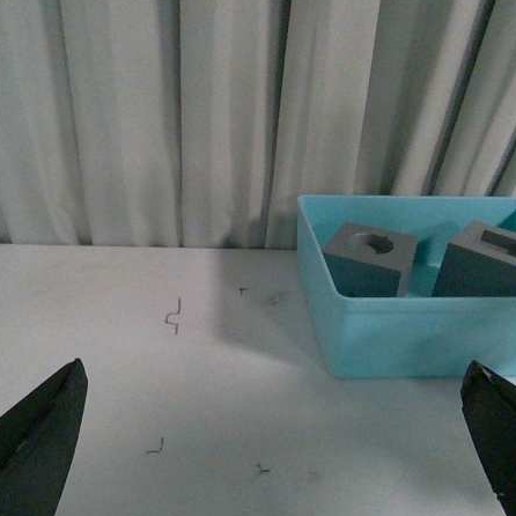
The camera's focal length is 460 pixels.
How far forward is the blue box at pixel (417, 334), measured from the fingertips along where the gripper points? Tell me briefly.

25.7 cm more.

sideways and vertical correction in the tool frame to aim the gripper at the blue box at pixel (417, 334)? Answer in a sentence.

The gripper should go 16.9 cm right and 19.3 cm down.

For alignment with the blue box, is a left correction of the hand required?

no

